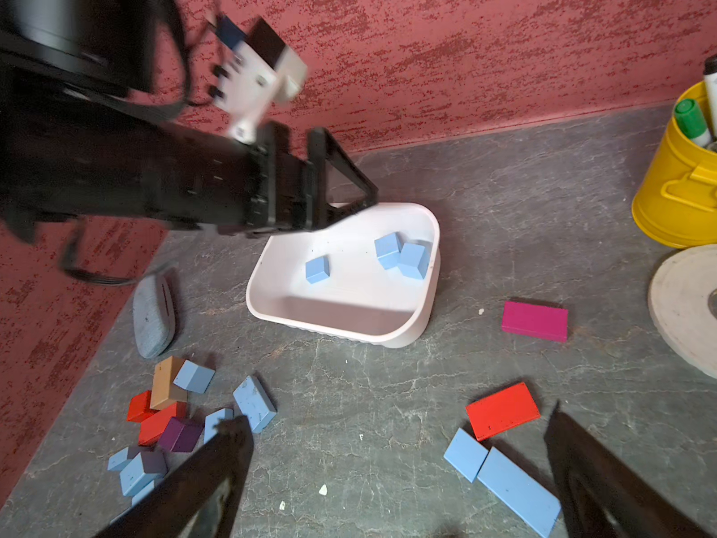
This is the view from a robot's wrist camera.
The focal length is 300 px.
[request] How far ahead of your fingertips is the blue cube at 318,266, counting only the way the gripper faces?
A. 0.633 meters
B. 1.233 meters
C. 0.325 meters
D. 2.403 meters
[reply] C
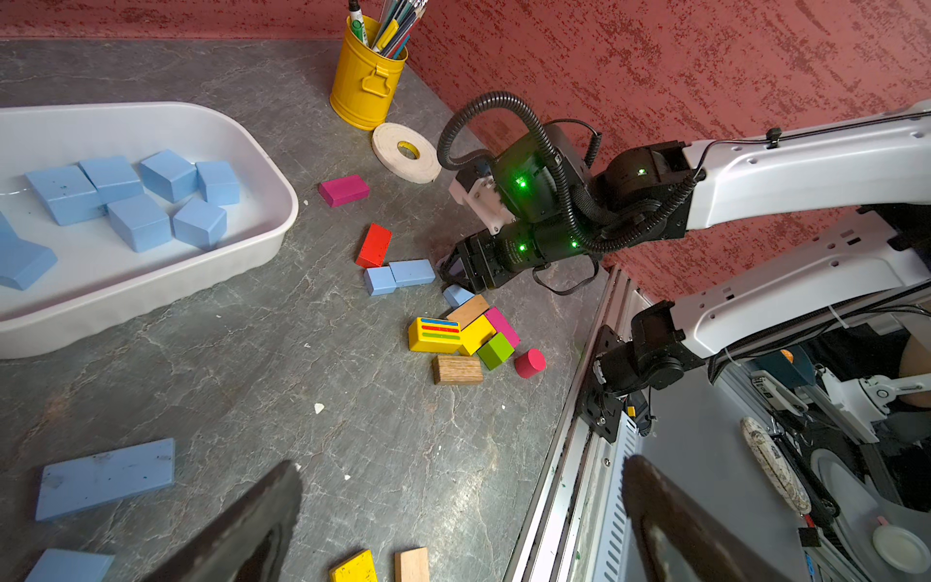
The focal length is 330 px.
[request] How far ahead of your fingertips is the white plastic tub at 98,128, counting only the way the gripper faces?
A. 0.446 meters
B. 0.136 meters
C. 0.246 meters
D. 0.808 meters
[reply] C
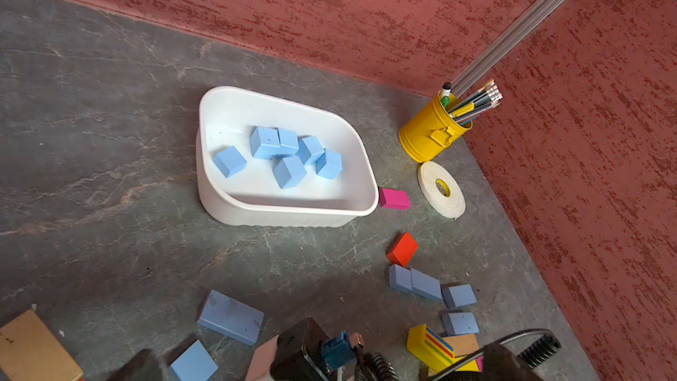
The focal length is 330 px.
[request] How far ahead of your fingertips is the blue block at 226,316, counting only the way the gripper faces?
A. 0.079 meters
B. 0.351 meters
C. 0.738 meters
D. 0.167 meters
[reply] D
